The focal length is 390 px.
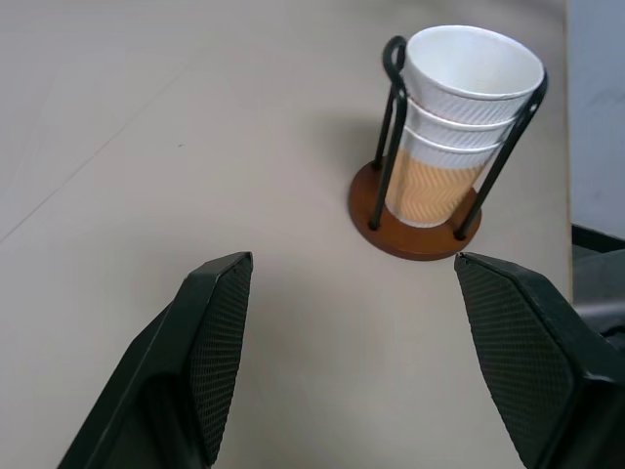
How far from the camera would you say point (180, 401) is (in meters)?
0.06

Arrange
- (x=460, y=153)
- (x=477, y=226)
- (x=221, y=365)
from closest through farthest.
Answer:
(x=221, y=365)
(x=460, y=153)
(x=477, y=226)

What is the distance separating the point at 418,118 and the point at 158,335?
0.20 m

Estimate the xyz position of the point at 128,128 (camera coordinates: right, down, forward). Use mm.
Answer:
(-170, -99, 352)

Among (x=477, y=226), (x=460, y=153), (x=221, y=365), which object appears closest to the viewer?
(x=221, y=365)

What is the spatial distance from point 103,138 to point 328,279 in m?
0.25

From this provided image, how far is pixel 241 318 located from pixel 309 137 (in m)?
0.28

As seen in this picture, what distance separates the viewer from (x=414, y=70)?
0.21 meters

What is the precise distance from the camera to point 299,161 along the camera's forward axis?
0.33m

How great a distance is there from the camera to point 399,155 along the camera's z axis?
24.7cm

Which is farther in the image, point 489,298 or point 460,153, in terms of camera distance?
point 460,153

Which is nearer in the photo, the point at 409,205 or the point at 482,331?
the point at 482,331

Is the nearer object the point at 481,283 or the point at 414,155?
the point at 481,283

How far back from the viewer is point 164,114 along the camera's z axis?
363 millimetres

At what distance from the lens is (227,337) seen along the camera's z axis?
0.08m

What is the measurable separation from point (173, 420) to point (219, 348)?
15 mm

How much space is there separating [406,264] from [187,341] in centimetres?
22.7

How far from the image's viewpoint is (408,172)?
9.87 inches

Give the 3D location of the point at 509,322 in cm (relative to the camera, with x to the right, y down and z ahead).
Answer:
(3.9, 1.7, 7.5)

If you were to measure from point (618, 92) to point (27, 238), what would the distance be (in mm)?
1057

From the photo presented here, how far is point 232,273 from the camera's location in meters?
0.08

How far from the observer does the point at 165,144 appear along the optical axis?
13.41 inches

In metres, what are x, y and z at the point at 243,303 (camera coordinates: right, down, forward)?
(-0.016, 0.016, 0.092)
